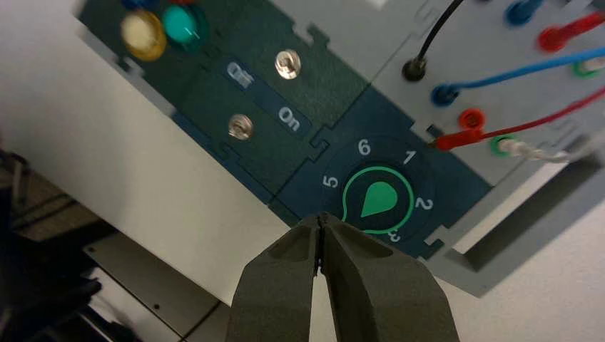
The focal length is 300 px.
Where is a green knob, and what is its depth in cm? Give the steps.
Pixel: (377, 200)
Edge pixels: (364, 201), (396, 192)
Apparent size = √((396 - 364)² + (201 - 192)²) = 33 px
Real size ≈ 2.0 cm
Distance = focal length · real size / apparent size = 300 · 2.0 / 33 = 18.2 cm
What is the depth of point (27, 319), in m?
0.30
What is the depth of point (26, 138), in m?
0.37
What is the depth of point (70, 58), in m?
0.34
